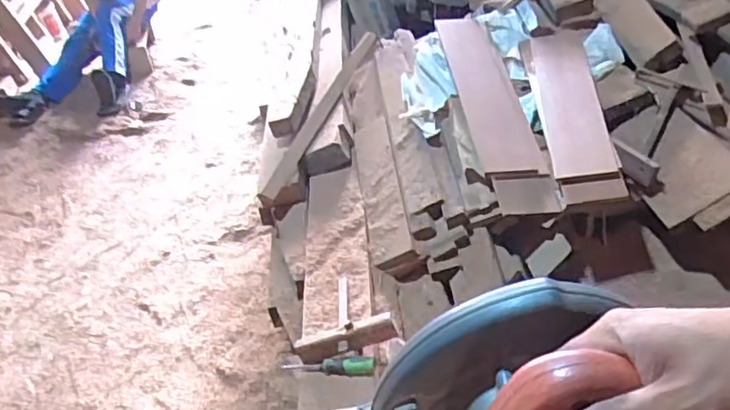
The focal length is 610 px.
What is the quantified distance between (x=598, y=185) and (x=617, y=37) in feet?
1.663

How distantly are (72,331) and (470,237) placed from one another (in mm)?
1134

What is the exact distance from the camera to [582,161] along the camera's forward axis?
4.544 feet

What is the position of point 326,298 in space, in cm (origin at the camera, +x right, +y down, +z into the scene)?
(-8.4, 20.4, 134.0)

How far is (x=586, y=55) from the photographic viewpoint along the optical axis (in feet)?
5.385

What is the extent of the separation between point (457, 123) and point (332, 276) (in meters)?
0.495

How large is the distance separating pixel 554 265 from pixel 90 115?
211.2 cm

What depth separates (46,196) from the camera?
2222 mm

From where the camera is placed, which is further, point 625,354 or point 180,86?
point 180,86

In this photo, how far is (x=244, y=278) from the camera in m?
1.808

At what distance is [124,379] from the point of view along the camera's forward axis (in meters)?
1.571

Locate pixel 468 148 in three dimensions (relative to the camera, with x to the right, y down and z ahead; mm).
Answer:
(249, -137, 1482)

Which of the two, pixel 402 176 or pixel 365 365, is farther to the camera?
pixel 402 176

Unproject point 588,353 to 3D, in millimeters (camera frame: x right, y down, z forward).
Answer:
(122, 81, 335)

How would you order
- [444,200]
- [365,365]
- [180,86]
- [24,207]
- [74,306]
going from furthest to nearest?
[180,86], [24,207], [74,306], [444,200], [365,365]

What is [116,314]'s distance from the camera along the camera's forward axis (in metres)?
1.749

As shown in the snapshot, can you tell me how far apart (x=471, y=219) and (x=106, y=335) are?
1045mm

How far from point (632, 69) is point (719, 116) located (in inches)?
9.22

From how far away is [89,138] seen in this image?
2.523m

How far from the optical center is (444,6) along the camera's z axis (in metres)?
2.188

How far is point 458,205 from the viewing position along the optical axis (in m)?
1.419

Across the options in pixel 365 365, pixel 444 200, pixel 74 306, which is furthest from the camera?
pixel 74 306

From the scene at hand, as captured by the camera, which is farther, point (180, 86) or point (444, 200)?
point (180, 86)
